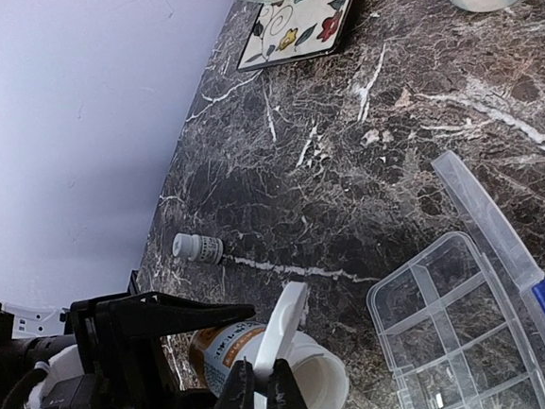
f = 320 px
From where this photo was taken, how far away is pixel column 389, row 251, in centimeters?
From the viewpoint of this photo, pixel column 389, row 251 is 18.3 cm away.

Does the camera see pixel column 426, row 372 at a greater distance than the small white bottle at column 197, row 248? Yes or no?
No.

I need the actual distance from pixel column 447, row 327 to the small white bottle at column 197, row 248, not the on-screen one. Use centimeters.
The vector from pixel column 447, row 327 to the small white bottle at column 197, row 248 has a length of 25.3 cm.

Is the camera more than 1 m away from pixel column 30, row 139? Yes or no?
No.

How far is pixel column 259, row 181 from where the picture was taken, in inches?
From where the picture was taken, pixel column 259, row 181 is about 12.9 in away.

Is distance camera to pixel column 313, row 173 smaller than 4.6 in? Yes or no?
No.

